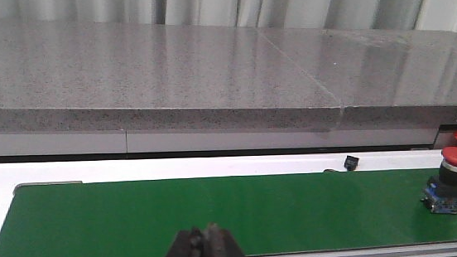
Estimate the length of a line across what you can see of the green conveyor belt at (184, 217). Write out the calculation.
Physical size ≈ 48.5 cm
Edge pixels: (1, 231), (419, 201)
Apparent size = sqrt((419 - 1)^2 + (231 - 201)^2) = 419 px
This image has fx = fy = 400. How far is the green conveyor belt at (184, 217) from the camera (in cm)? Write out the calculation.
Depth = focal length * physical size / apparent size = 400 * 48.5 / 419 = 46.3 cm
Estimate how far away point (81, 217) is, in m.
0.45
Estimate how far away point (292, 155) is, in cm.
74.2
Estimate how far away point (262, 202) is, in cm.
48.9
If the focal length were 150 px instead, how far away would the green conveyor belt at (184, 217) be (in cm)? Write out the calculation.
Depth = focal length * physical size / apparent size = 150 * 48.5 / 419 = 17.4 cm
